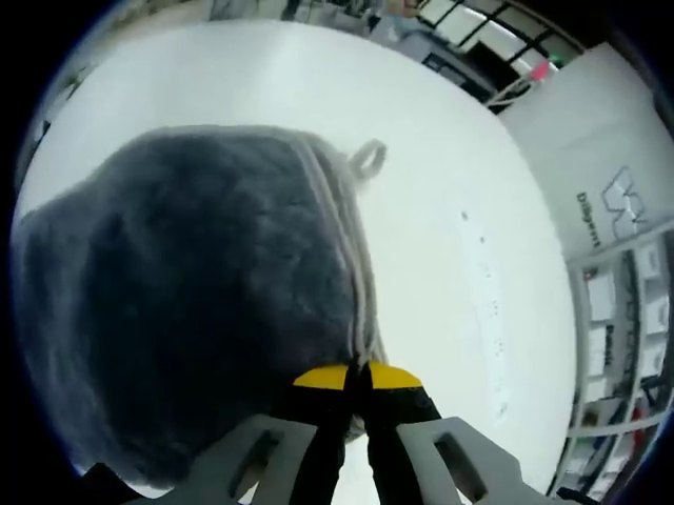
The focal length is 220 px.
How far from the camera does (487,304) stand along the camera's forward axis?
0.201 metres

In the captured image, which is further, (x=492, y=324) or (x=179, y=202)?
(x=492, y=324)

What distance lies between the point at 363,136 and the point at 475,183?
17.7cm

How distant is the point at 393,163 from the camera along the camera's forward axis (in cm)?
19.4

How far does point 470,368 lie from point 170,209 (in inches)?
10.11

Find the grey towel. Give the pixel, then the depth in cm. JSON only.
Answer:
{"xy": [190, 304], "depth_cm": 9.0}

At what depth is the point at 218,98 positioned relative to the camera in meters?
0.134

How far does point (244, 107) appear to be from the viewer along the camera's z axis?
14.3 cm

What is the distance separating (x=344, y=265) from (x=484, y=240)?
19.4cm

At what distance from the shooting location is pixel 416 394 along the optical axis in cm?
7.6

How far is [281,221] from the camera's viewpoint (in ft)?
0.382

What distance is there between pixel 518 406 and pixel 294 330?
322mm

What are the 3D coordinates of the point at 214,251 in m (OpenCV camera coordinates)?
(-0.070, -0.006, 0.099)

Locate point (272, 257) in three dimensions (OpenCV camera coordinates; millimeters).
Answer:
(-41, -3, 111)

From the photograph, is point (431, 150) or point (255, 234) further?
point (431, 150)

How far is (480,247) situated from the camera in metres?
0.221

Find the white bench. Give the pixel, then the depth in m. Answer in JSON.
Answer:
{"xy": [453, 262], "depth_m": 0.191}

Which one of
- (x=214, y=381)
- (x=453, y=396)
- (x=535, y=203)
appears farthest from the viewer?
(x=535, y=203)

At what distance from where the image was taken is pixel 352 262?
129 millimetres
